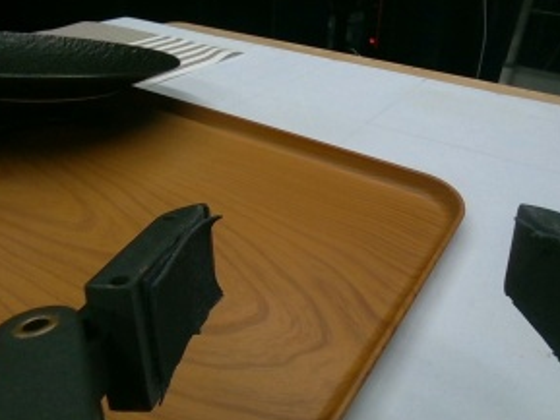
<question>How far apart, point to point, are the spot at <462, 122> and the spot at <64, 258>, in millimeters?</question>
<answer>Roughly 315 millimeters.</answer>
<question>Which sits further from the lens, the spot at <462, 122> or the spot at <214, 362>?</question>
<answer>The spot at <462, 122>.</answer>
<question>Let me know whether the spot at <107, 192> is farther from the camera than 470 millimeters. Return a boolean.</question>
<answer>False</answer>
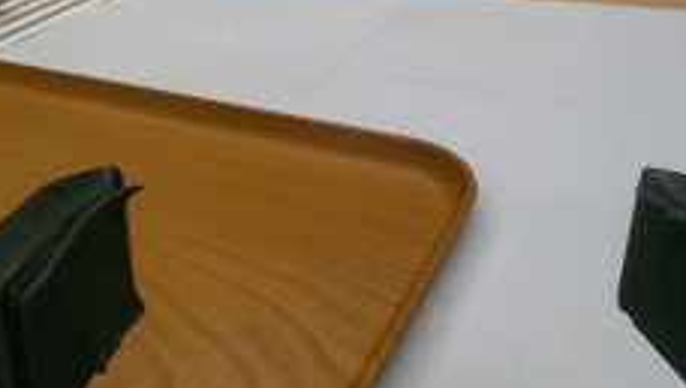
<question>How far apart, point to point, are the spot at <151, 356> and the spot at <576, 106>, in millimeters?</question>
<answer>Roughly 229 millimeters.</answer>
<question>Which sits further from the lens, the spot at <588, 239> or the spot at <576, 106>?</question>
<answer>The spot at <576, 106>.</answer>
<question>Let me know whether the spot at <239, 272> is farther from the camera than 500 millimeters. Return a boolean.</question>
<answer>False</answer>
